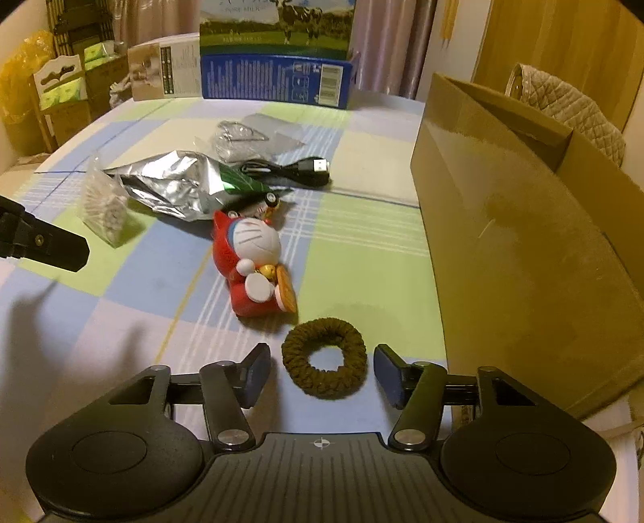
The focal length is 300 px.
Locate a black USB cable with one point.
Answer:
(290,171)

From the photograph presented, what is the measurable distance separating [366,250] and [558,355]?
0.579ft

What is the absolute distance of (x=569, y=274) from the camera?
0.076 metres

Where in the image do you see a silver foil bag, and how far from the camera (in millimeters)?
[176,186], 234 millimeters

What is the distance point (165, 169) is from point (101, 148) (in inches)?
9.58

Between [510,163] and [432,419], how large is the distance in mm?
121

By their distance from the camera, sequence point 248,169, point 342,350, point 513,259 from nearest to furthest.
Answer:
point 513,259, point 342,350, point 248,169

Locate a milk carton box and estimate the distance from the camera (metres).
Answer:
(278,52), 0.398 metres

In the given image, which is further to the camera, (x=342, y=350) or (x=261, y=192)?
(x=261, y=192)

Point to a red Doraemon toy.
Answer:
(252, 268)

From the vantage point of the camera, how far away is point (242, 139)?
0.984 ft

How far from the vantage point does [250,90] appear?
1.485 feet

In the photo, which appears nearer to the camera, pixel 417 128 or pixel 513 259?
pixel 513 259

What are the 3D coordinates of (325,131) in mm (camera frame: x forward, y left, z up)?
(390, -6, 209)

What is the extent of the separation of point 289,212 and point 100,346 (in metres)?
0.190

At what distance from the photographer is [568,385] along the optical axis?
0.068 m

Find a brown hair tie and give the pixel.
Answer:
(324, 369)

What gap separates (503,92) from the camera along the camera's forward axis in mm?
503

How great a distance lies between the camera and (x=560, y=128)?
0.822ft

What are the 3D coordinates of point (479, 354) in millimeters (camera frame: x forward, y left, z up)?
(134, -80, -38)

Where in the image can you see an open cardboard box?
(519,241)

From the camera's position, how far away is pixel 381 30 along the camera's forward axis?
999 millimetres

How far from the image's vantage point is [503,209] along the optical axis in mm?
125
